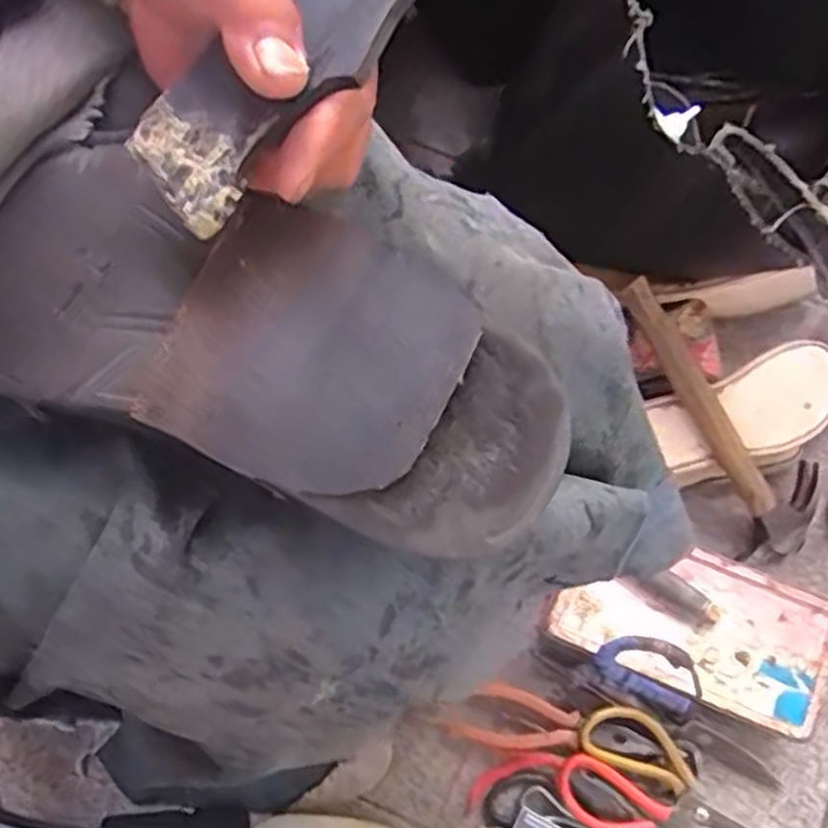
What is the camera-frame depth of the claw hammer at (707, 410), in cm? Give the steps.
Edges: (643, 278), (777, 561)
Physical size parallel to the image plane ≈ 27.5 cm
Apparent size = √((777 - 643)² + (561 - 278)²) = 313 px
Focal length ≈ 770 px
Depth = focal length × physical size / apparent size = 770 × 27.5 / 313 = 67.7 cm
